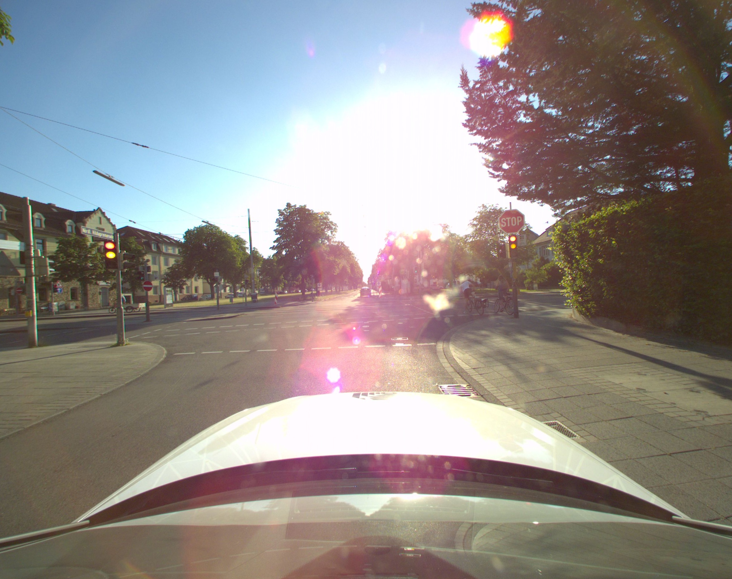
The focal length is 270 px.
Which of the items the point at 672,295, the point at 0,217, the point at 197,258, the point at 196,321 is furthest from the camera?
the point at 197,258

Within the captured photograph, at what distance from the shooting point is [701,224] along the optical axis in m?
4.63

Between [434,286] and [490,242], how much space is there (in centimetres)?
2609

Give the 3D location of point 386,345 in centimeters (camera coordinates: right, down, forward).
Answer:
(41, 148, 714)

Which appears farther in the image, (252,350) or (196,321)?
(196,321)

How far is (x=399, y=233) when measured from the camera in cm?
4797

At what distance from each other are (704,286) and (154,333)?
16175mm

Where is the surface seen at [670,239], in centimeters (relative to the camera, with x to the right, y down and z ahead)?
(556, -89, 509)

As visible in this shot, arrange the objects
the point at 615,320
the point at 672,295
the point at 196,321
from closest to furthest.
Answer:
the point at 672,295 → the point at 615,320 → the point at 196,321

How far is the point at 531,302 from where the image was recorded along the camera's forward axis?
17163 mm

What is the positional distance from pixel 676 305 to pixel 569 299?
368cm

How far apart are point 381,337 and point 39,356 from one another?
28.5 ft

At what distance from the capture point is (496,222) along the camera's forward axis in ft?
34.1

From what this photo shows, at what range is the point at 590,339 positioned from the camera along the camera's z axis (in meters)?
6.03

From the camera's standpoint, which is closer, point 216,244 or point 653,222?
point 653,222

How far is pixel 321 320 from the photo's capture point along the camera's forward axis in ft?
41.7

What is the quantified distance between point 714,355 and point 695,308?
1.07 m

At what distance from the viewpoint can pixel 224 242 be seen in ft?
188

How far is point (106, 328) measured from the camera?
1333cm

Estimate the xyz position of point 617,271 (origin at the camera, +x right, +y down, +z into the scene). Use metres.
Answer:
(5.66, -0.36, 6.30)

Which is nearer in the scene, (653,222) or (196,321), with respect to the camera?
(653,222)

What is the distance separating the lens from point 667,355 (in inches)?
180

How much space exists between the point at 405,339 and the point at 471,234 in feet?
108
